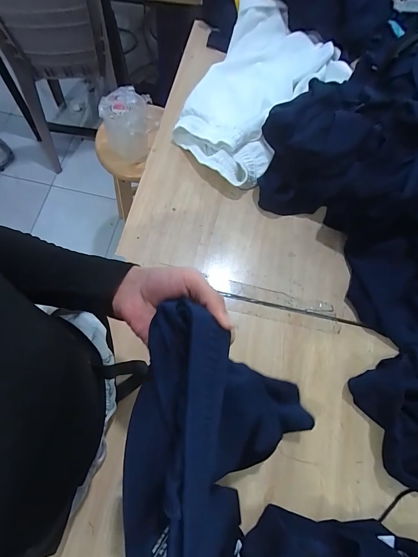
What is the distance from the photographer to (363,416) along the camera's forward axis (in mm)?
523

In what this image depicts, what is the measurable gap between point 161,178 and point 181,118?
6.03 inches

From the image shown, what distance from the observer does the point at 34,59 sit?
1259 mm

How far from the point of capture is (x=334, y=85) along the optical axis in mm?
709

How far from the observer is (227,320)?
0.278m

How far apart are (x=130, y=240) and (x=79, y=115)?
1912mm

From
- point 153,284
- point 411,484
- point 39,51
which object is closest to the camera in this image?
point 153,284

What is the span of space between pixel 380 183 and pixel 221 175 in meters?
0.299

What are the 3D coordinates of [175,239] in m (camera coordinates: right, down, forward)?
(-0.072, -0.078, 0.628)

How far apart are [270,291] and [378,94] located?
1.341ft

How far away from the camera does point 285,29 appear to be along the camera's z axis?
857mm

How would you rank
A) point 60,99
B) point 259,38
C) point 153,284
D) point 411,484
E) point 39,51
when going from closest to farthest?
point 153,284
point 411,484
point 259,38
point 39,51
point 60,99

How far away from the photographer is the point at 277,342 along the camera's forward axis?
56.8 cm

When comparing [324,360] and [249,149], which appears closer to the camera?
[324,360]

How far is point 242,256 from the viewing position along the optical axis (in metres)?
0.627

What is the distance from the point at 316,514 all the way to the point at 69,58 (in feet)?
5.582

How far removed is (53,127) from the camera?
1.777 meters

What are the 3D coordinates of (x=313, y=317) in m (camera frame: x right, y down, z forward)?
(0.204, 0.078, 0.593)

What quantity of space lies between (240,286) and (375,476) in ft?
1.303

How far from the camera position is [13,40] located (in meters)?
1.182

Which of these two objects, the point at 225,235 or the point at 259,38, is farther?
the point at 259,38

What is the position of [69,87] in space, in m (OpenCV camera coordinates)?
(-0.945, -1.279, 2.055)
